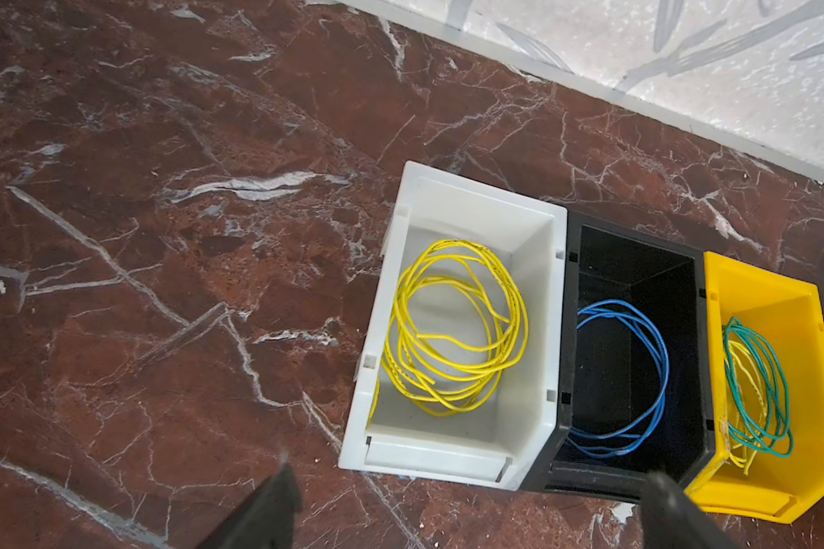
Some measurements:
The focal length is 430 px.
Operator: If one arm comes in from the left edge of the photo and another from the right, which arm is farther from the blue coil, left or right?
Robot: left
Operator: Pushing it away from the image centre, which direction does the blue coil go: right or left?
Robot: right
